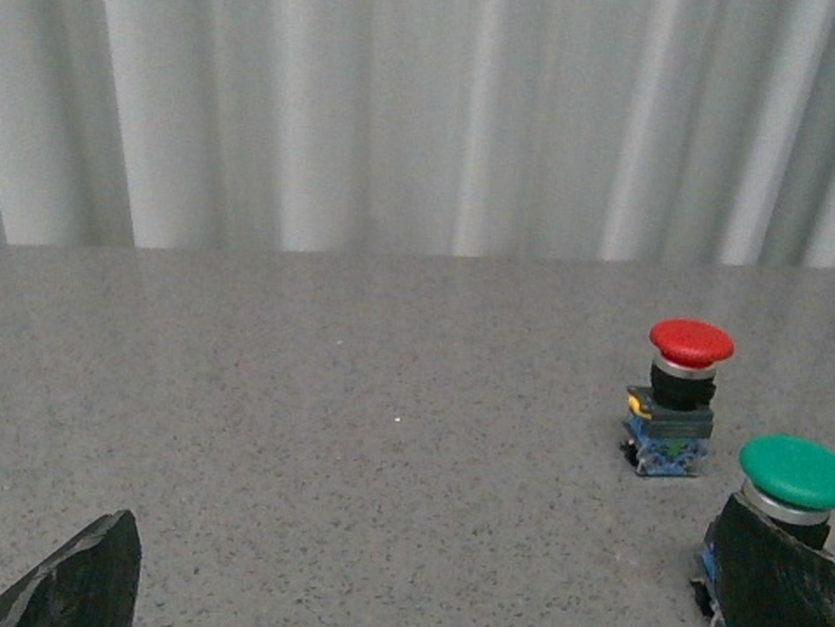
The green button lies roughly 20.4 cm from the fingertips.
